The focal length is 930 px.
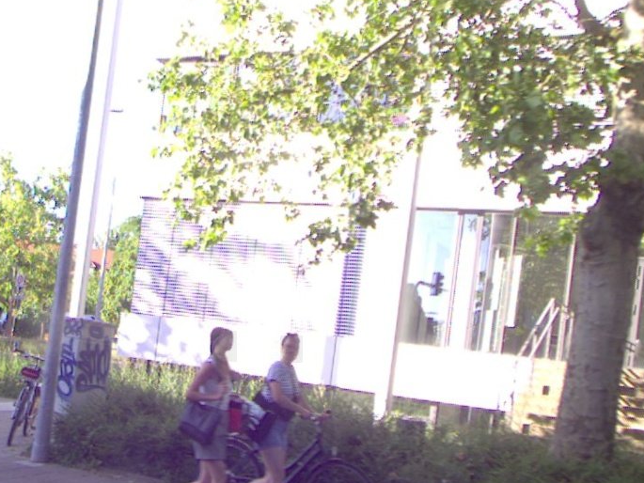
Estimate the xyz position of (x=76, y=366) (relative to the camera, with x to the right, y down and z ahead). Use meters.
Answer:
(-3.00, 1.45, 11.00)

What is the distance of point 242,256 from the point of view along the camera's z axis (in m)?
24.0

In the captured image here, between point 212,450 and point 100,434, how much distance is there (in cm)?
315

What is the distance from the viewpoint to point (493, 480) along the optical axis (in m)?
8.63

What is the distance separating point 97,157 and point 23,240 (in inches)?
1190

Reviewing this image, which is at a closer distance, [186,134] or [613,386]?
[613,386]

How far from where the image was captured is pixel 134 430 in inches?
382

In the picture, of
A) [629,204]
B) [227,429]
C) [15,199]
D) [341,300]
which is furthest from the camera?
[15,199]

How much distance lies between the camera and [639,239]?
857 cm

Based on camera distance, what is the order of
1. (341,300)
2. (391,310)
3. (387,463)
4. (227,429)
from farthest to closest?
(341,300)
(391,310)
(387,463)
(227,429)

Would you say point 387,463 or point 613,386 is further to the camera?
point 387,463

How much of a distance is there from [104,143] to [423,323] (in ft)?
29.7

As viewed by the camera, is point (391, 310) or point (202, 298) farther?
point (202, 298)

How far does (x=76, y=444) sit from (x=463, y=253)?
14.3 meters

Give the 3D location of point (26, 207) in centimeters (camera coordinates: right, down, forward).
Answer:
(-1535, -180, 4697)

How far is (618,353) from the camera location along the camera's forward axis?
8.57 m

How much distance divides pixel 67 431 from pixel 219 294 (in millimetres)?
14057

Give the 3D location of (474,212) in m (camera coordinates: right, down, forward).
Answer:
(3.35, -0.57, 22.18)

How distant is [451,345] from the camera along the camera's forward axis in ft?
73.9

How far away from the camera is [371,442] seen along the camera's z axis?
9154 millimetres

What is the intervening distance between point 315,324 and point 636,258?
1476 cm

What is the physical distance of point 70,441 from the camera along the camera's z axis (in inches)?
393

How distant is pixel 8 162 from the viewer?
5166 cm
